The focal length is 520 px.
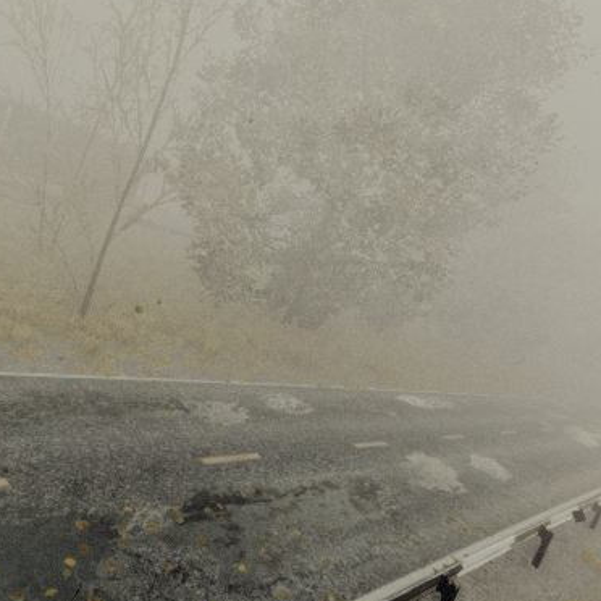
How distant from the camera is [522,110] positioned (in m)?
20.4

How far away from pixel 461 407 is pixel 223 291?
37.7ft

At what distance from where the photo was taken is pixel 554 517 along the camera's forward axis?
13203 millimetres

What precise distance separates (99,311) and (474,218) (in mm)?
17654

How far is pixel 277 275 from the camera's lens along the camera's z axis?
24.1 m

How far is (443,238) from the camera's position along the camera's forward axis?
24598mm

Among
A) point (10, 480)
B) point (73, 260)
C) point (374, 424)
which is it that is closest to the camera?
point (10, 480)

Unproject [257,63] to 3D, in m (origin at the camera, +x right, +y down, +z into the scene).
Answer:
(-1.76, -9.69, 20.42)

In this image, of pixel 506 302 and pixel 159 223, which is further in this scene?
pixel 159 223

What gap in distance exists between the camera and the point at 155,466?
9.39 metres

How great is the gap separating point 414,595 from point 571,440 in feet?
68.8

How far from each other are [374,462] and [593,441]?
19.3 meters

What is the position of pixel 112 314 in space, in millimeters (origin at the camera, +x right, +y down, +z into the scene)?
(-5801, 383, 15887)

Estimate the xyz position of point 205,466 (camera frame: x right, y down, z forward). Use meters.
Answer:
(-1.80, 3.11, 10.06)

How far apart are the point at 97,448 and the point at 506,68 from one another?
740 inches

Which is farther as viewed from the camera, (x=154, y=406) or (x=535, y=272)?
(x=535, y=272)

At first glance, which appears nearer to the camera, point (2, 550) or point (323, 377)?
point (2, 550)

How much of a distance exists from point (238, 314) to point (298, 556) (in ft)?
49.3

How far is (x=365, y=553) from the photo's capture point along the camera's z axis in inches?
379

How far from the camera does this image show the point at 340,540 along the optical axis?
31.6 ft

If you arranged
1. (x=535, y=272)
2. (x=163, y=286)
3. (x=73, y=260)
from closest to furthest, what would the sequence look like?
(x=73, y=260) < (x=163, y=286) < (x=535, y=272)

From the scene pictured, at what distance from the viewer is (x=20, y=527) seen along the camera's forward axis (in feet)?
22.5

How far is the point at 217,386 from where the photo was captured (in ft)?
47.2
